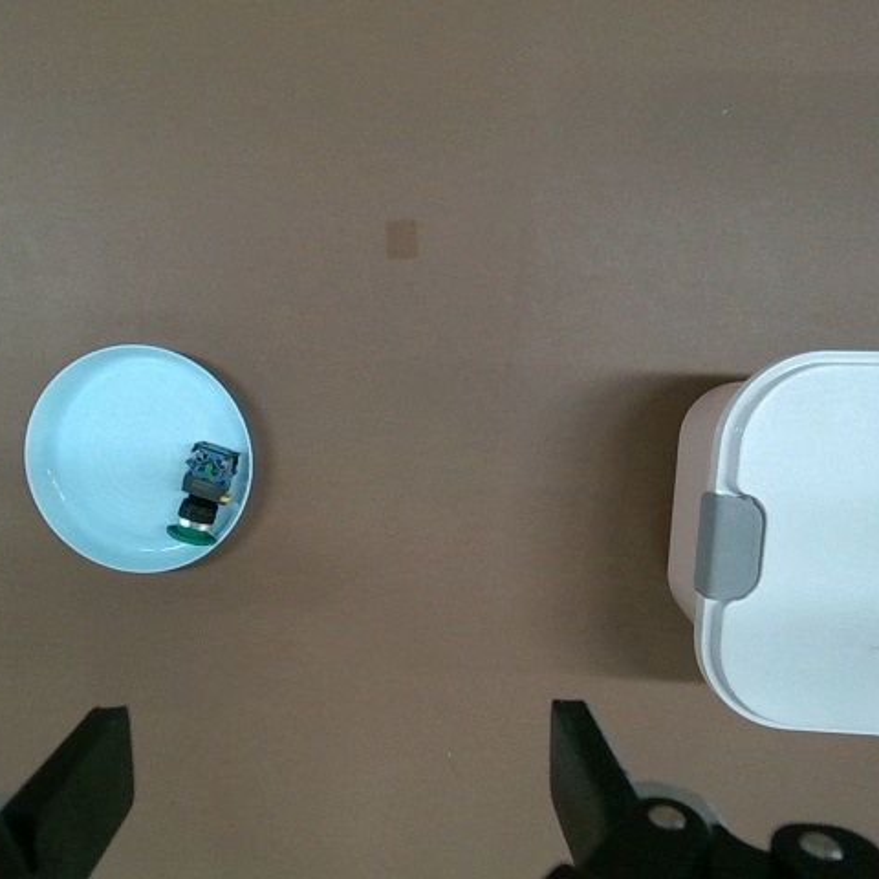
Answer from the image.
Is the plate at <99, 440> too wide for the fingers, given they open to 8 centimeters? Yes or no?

Yes

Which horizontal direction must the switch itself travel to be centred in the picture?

Right

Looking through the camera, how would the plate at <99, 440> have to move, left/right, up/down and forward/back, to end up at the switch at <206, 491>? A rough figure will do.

10 centimeters to the right / 4 centimeters down / 3 centimeters back

